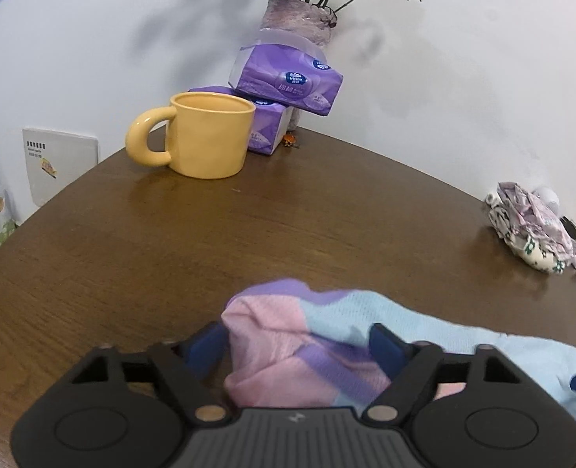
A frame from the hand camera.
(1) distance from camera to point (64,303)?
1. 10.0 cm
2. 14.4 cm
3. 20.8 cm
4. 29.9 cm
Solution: 2
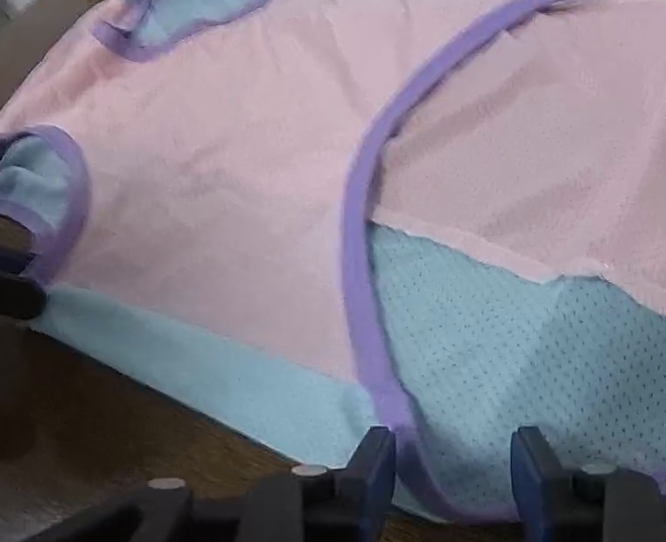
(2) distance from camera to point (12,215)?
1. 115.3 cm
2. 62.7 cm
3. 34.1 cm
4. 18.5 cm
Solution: 3
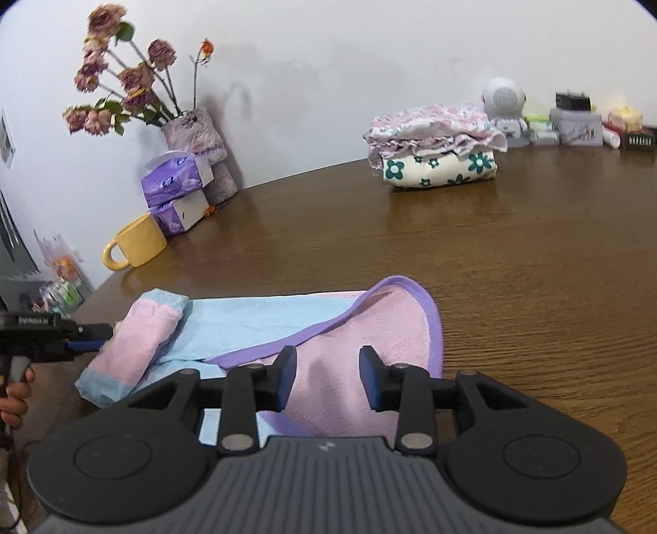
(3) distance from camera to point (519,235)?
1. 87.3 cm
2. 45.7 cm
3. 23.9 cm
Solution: 3
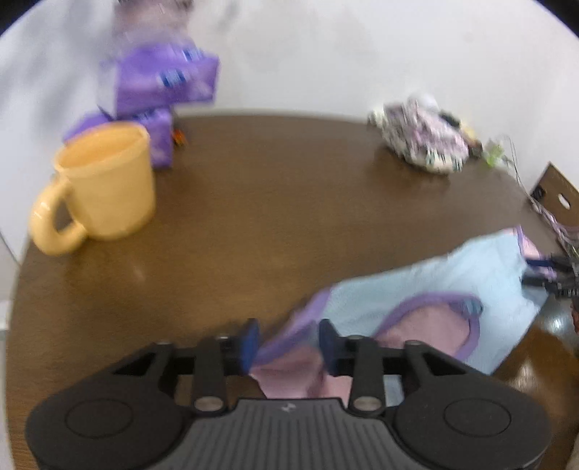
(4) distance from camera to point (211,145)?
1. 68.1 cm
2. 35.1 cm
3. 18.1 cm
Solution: 2
